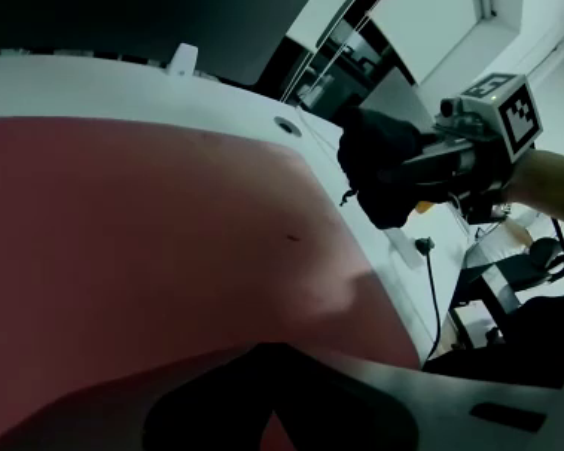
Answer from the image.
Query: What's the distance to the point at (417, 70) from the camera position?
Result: 0.985 m
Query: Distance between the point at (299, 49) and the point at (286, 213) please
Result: 0.672 m
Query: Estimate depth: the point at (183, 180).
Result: 0.210 m
